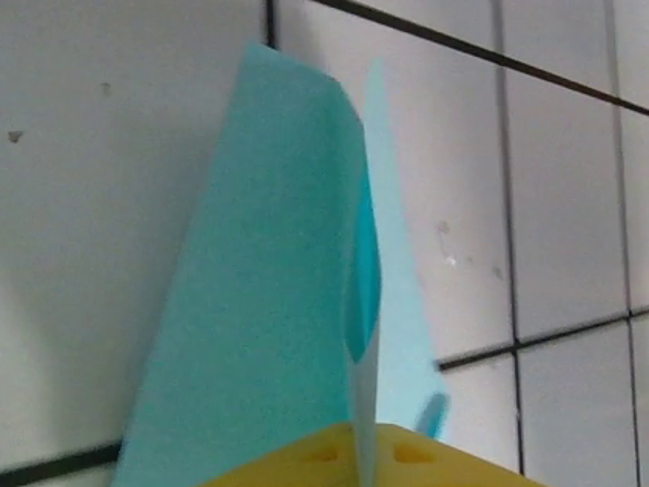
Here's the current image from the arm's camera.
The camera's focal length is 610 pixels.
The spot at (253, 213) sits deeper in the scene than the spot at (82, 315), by 23 millimetres.
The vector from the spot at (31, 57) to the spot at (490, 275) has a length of 146 millimetres.
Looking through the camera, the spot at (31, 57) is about 107 millimetres away.
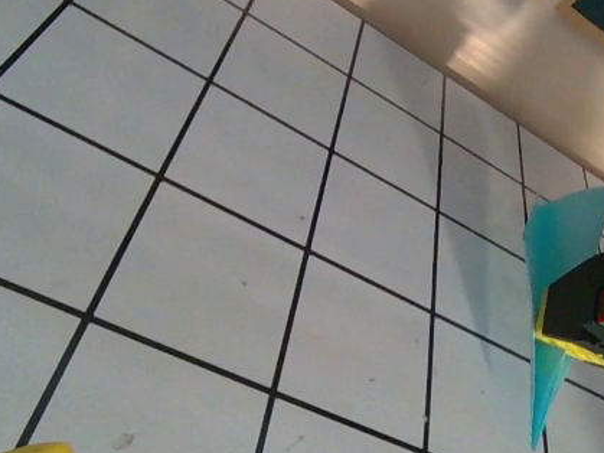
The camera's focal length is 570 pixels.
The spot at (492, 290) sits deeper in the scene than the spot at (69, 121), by 99 millimetres.
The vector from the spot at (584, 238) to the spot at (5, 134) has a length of 360 millimetres.
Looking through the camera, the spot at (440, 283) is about 406 millimetres away.
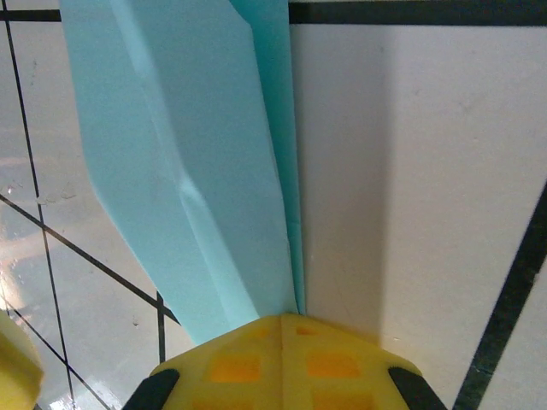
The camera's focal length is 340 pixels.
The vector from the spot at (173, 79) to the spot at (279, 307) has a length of 69 millimetres.
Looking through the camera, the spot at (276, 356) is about 68 millimetres away.
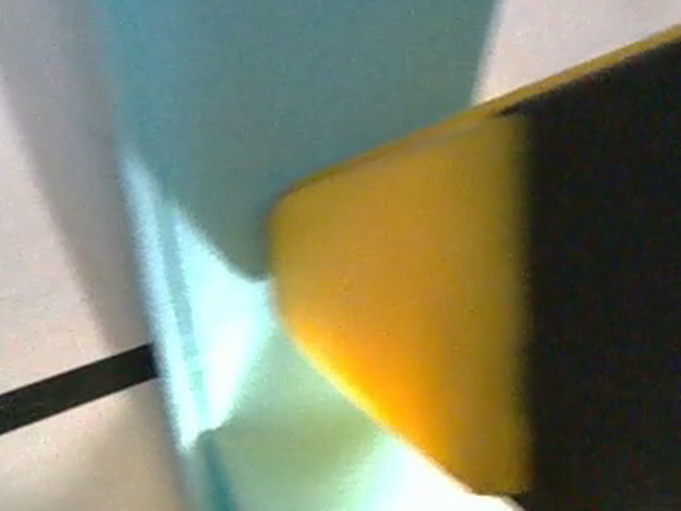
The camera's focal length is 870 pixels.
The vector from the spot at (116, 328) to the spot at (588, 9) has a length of 78 millimetres.
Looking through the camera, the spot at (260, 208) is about 100 millimetres away.
